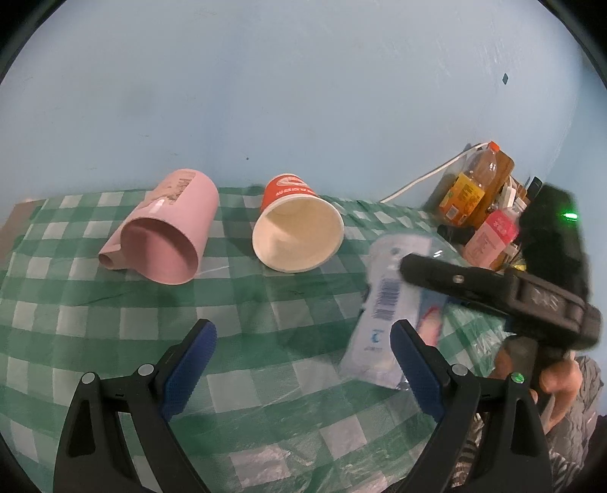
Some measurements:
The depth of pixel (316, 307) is 22.7 centimeters.
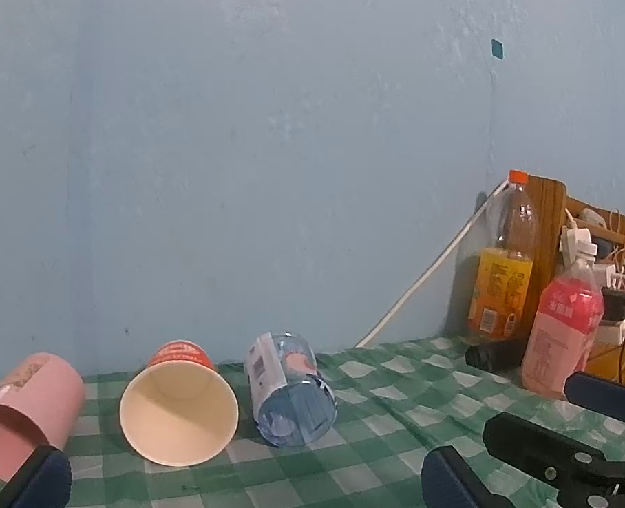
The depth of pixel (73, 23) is 31.5 centimeters.
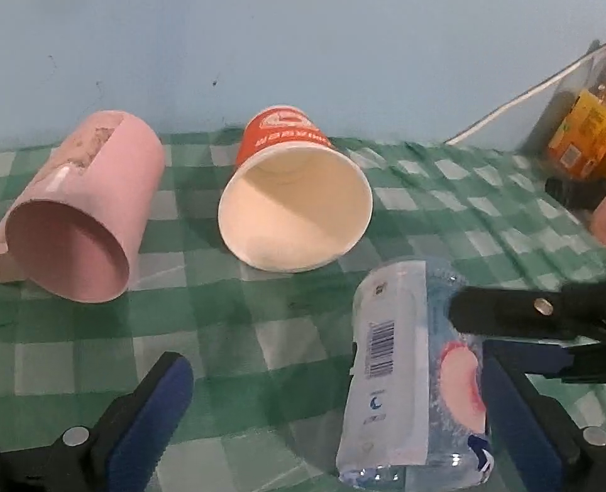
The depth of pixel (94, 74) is 25.4 centimeters.
